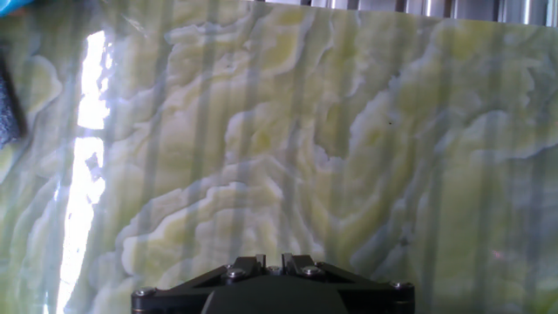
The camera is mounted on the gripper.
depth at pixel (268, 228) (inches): 13.1
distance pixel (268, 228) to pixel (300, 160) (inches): 2.5
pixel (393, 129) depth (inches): 12.9
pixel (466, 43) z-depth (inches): 12.9
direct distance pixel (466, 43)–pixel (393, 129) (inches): 3.7
